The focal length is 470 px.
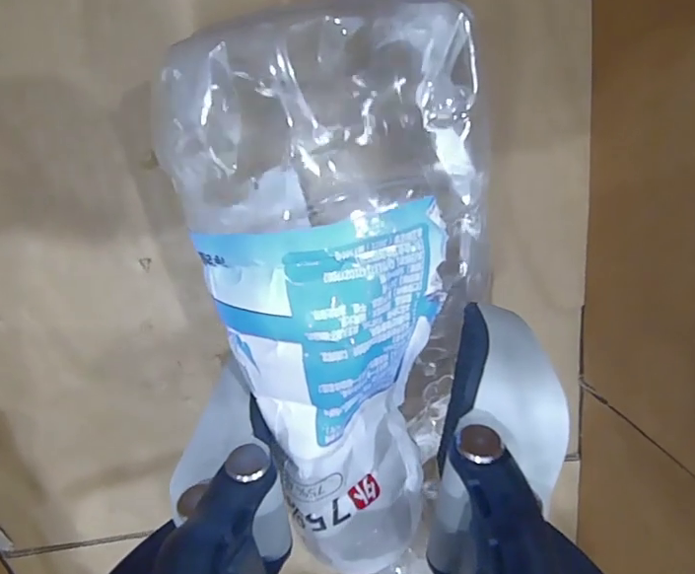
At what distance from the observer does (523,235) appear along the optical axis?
0.149 metres

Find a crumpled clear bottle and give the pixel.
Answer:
(321, 174)

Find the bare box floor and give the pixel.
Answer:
[5,243]

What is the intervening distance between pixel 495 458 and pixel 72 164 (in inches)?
5.13

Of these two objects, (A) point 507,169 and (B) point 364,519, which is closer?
(B) point 364,519

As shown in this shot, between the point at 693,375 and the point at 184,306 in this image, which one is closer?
the point at 693,375

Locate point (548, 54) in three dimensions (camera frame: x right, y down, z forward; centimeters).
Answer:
(5.7, -6.4, 13.3)

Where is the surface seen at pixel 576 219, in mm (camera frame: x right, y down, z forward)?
(73, -20, 147)

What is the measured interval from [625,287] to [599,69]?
0.063m

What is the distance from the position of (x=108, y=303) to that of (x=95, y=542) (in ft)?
0.308

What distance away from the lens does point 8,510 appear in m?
0.165

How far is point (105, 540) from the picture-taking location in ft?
0.567

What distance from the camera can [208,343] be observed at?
0.512 ft

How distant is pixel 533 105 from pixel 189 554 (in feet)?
0.451

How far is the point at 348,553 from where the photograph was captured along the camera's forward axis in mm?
94

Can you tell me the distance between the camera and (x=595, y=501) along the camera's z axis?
0.547ft

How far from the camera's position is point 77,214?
0.138 meters

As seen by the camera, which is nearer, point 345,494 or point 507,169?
point 345,494

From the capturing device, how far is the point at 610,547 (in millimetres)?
160
